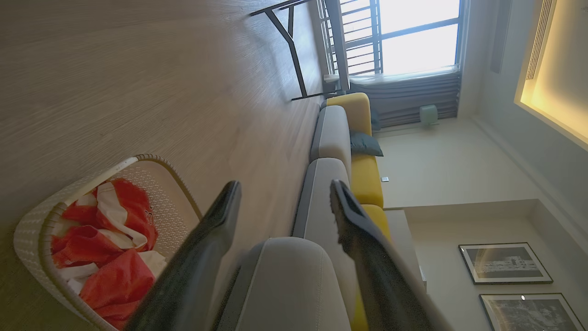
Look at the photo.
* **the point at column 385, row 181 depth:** 2.9 m
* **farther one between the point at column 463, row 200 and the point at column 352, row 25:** The point at column 352, row 25
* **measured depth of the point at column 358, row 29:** 3.5 m
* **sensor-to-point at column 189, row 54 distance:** 0.7 m
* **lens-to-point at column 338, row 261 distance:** 1.1 m
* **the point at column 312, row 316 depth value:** 0.6 m
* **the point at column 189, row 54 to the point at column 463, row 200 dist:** 2.9 m
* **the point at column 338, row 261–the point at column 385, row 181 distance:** 2.0 m
